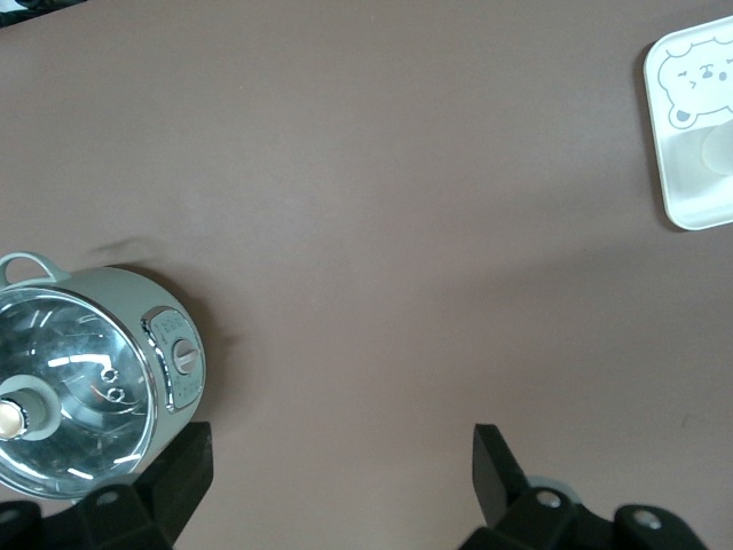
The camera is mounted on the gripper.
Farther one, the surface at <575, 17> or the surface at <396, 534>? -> surface at <396, 534>
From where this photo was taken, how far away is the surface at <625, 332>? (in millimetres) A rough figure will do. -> 549
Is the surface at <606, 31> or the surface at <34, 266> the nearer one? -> surface at <606, 31>
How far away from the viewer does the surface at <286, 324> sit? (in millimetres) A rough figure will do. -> 581
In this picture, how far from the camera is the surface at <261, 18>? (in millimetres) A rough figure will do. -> 525
